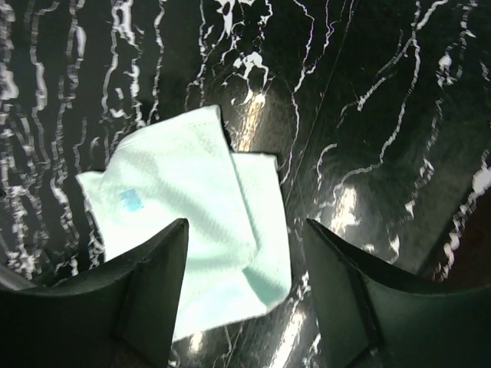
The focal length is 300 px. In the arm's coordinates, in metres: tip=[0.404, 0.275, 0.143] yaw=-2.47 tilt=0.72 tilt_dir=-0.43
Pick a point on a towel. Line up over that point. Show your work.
Towel: at (173, 170)
Going straight down, the gripper lands at: (298, 177)
Gap right in the picture ≈ -0.120 m
Gap up in the picture ≈ 0.001 m
Picture right, in the arm's axes = (cos(yaw), sin(yaw)) = (cos(-2.47), sin(-2.47)) = (-0.783, -0.622)
Picture up, in the arm's axes = (-sin(yaw), cos(yaw)) = (0.622, -0.783)
Move = gap right × picture right + gap up × picture up = -0.120 × (-0.783, -0.622) + 0.001 × (0.622, -0.783) = (0.095, 0.074) m
Target = tip + move = (0.404, 0.275) + (0.095, 0.074) = (0.499, 0.349) m
Length of the move = √(0.095² + 0.074²) = 0.120 m
Already lined up (within 0.02 m)? 0.120 ≥ 0.02, so no
